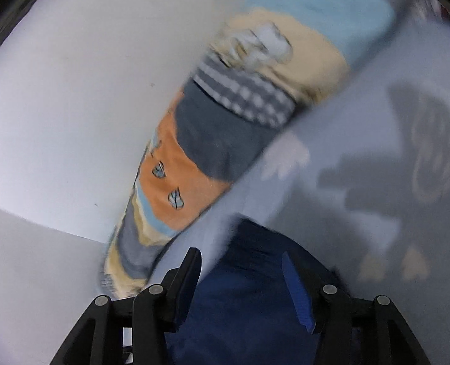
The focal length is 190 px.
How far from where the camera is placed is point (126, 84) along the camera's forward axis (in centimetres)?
62.5

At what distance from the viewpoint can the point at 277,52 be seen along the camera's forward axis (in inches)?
8.17

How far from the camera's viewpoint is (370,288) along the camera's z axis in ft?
0.38

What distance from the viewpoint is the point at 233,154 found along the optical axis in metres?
0.29

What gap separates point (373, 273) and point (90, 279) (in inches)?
50.57

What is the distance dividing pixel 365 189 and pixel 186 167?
27.2 centimetres

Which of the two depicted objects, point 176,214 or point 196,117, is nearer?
point 196,117

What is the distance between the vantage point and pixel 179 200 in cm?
36.1

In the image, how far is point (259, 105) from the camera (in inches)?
9.45

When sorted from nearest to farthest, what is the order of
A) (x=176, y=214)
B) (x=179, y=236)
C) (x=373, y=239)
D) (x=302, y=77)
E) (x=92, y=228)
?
(x=373, y=239) → (x=302, y=77) → (x=176, y=214) → (x=179, y=236) → (x=92, y=228)

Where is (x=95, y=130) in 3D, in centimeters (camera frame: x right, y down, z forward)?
(-56.3, -24.1, 69.0)

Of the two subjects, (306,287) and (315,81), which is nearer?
(306,287)

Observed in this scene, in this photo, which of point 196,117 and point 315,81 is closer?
point 315,81

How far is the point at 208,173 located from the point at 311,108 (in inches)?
7.52

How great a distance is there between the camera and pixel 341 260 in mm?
153

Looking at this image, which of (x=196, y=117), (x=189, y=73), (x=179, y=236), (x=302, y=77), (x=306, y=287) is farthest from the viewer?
(x=189, y=73)

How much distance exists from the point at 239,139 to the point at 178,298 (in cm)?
24.1

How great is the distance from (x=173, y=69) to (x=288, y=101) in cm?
60.5

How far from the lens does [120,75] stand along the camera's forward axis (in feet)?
1.94

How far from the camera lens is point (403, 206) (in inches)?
4.66

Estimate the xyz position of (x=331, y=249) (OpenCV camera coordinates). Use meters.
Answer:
(0.107, 0.066, 0.168)

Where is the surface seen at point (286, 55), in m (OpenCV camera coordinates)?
(0.075, -0.166, 0.204)

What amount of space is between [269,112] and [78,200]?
3.574 ft
